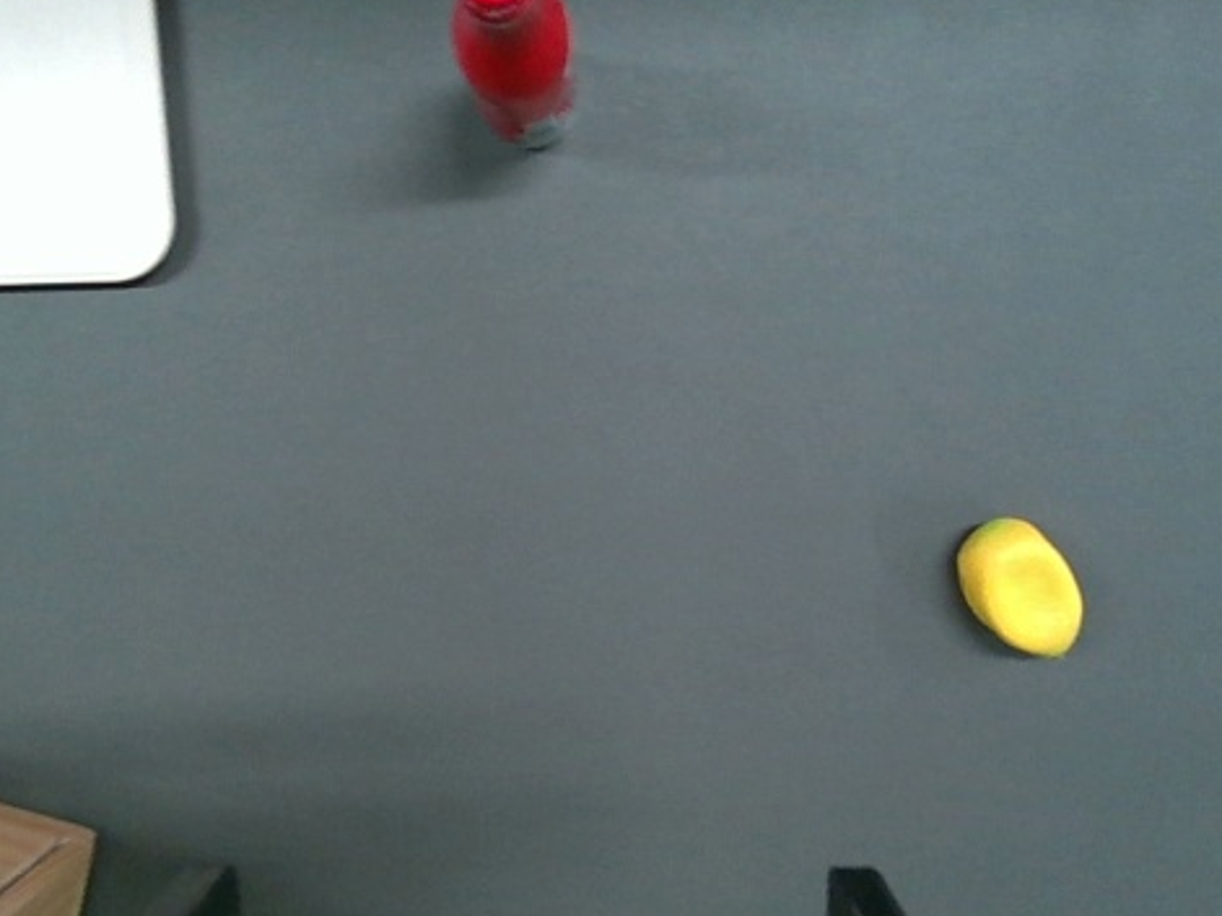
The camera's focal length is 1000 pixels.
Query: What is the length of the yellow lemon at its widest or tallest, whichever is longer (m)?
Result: Approx. 0.08 m.
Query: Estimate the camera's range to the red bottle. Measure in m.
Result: Approx. 0.39 m.
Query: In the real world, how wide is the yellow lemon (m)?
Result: Approx. 0.06 m.
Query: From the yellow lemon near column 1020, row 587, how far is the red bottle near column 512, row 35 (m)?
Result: Approx. 0.39 m.
